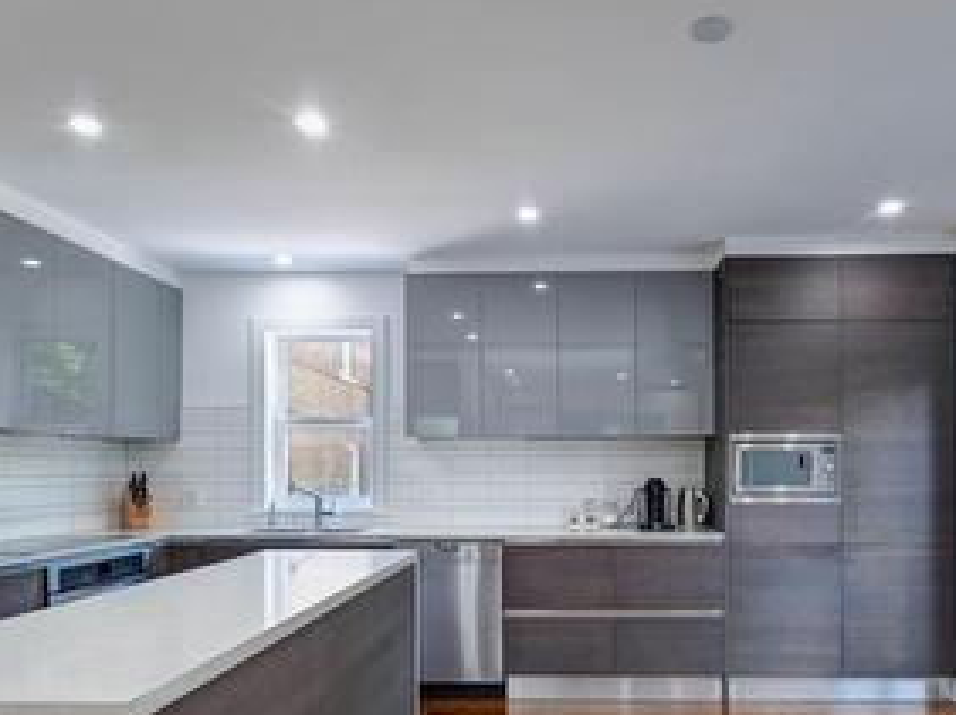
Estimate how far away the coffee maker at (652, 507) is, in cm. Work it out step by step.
Edge pixels: (654, 476), (655, 531)
Real size ≈ 31.8 cm
Size in the image = √((655 − 654)² + (531 − 476)²) = 55 px
Focal length ≈ 840 px
Depth = focal length × real size / size in the image = 840 × 31.8 / 55 = 485.7 cm
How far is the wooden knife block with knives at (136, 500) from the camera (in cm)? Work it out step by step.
Edge pixels: (135, 470), (136, 531)
Real size ≈ 36.2 cm
Size in the image = √((136 − 135)² + (531 − 470)²) = 61 px
Depth = focal length × real size / size in the image = 840 × 36.2 / 61 = 498.5 cm
